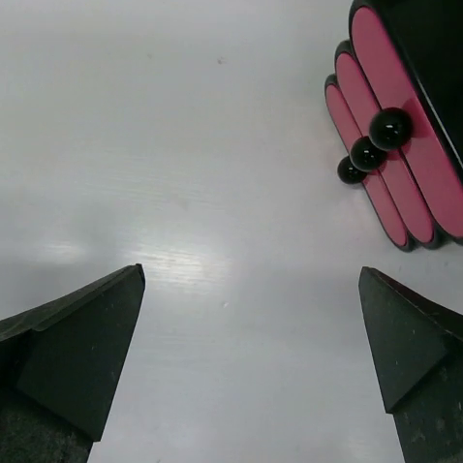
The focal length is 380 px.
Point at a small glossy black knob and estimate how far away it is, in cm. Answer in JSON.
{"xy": [392, 124], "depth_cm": 25.8}
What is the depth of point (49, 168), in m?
0.409
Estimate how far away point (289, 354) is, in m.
0.397
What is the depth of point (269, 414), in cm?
39.1
